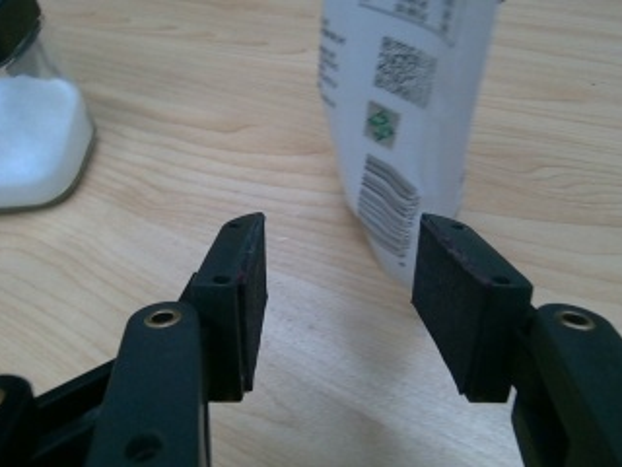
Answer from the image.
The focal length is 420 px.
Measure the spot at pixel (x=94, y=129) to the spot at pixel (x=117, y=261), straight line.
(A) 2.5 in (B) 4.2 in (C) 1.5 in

B

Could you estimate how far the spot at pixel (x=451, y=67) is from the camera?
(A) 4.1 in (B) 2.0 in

A

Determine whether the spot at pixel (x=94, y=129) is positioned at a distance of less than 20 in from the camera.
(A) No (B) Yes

B

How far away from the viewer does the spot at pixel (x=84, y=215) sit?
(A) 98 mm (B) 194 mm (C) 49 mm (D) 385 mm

B

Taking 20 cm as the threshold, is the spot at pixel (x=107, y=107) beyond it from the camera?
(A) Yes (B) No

A

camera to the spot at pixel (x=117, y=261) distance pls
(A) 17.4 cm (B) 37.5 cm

A

